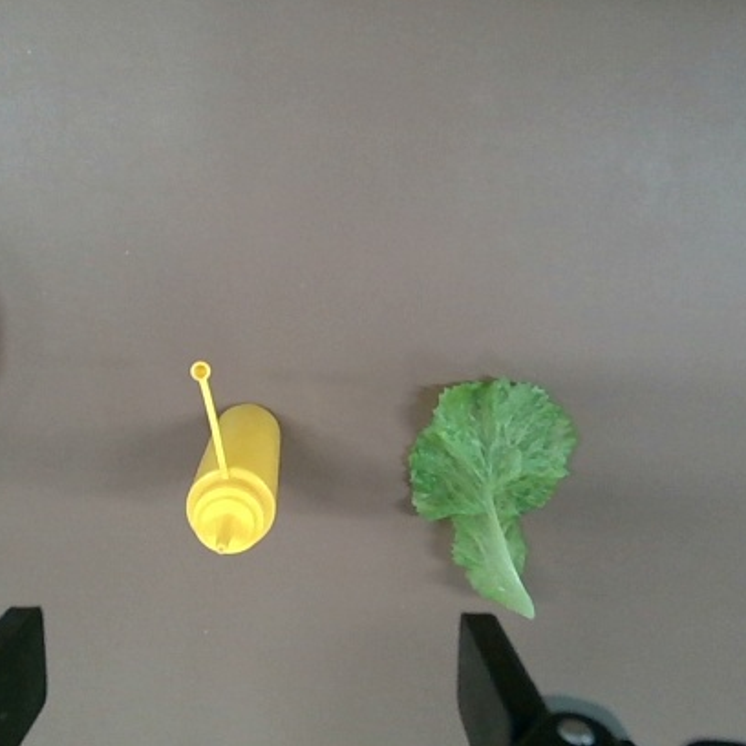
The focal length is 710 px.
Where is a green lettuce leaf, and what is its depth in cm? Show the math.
Pixel: (489, 459)
Edges: (463, 566), (509, 380)
Span in pixels = √((509 − 463)² + (566 − 380)²) = 192 px
Physical span ≈ 13.9 cm
Depth = focal length × physical span / span in pixels = 710 × 13.9 / 192 = 51.4 cm
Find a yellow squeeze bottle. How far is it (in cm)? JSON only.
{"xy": [236, 481], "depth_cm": 37.3}
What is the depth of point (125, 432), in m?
0.51
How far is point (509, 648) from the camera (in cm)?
13.1
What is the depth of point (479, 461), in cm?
50.0
